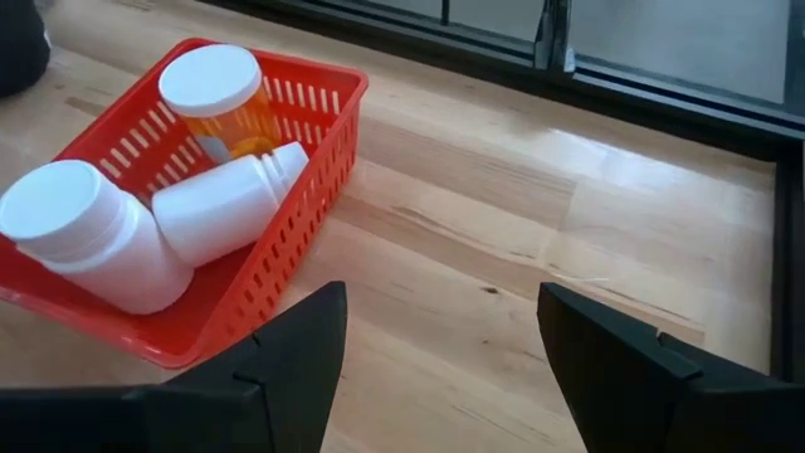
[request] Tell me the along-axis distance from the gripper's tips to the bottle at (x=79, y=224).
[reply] Approx. 3.8 centimetres
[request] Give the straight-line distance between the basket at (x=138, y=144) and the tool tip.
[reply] Approx. 18.2 centimetres
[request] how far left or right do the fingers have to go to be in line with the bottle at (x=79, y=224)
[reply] Left by 12.8 centimetres
